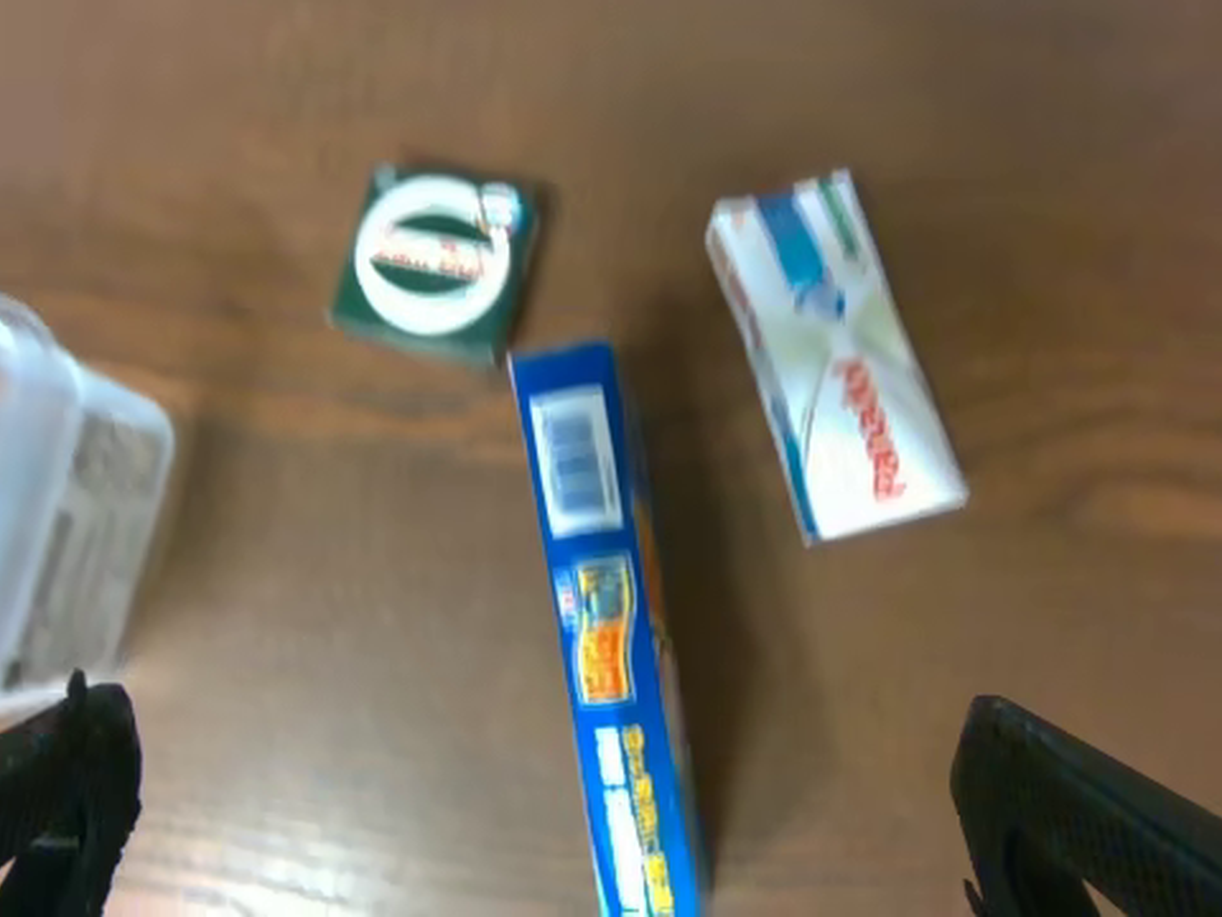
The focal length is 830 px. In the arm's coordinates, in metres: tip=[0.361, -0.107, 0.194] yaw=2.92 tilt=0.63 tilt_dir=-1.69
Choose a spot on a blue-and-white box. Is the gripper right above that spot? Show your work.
Blue-and-white box: at (604, 612)
Spot straight below the gripper: (580, 687)
Offset right in the picture ≈ 0.006 m
Offset up in the picture ≈ 0.018 m
Picture right, in the arm's axes = (cos(yaw), sin(yaw)) = (cos(2.92), sin(2.92)) = (-0.976, 0.220)
Picture up, in the arm's axes = (-sin(yaw), cos(yaw)) = (-0.220, -0.976)
Move = offset right × picture right + offset up × picture up = 0.006 × (-0.976, 0.220) + 0.018 × (-0.220, -0.976) = (-0.010, -0.016) m
Target = tip + move = (0.361, -0.107) + (-0.010, -0.016) = (0.351, -0.123) m
Distance to move = √((-0.010)² + (-0.016)²) = 0.019 m
Lined up (within 0.02 m)? 0.019 < 0.02, so yes
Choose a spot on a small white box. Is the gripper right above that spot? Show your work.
Small white box: at (838, 360)
Spot straight below the gripper: (580, 687)
Offset right in the picture ≈ 0.084 m
Offset up in the picture ≈ 0.101 m
Picture right, in the arm's axes = (cos(yaw), sin(yaw)) = (cos(2.92), sin(2.92)) = (-0.976, 0.220)
Picture up, in the arm's axes = (-sin(yaw), cos(yaw)) = (-0.220, -0.976)
Move = offset right × picture right + offset up × picture up = 0.084 × (-0.976, 0.220) + 0.101 × (-0.220, -0.976) = (-0.104, -0.080) m
Target = tip + move = (0.361, -0.107) + (-0.104, -0.080) = (0.257, -0.187) m
Distance to move = √((-0.104)² + (-0.080)²) = 0.131 m
Lined up (within 0.02 m)? 0.131 ≥ 0.02, so no
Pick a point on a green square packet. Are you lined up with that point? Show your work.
Green square packet: at (431, 255)
Spot straight below the gripper: (580, 687)
Offset right in the picture ≈ -0.057 m
Offset up in the picture ≈ 0.146 m
Picture right, in the arm's axes = (cos(yaw), sin(yaw)) = (cos(2.92), sin(2.92)) = (-0.976, 0.220)
Picture up, in the arm's axes = (-sin(yaw), cos(yaw)) = (-0.220, -0.976)
Move = offset right × picture right + offset up × picture up = -0.057 × (-0.976, 0.220) + 0.146 × (-0.220, -0.976) = (0.024, -0.155) m
Target = tip + move = (0.361, -0.107) + (0.024, -0.155) = (0.385, -0.262) m
Distance to move = √(0.024² + (-0.155)²) = 0.157 m
Lined up (within 0.02 m)? 0.157 ≥ 0.02, so no
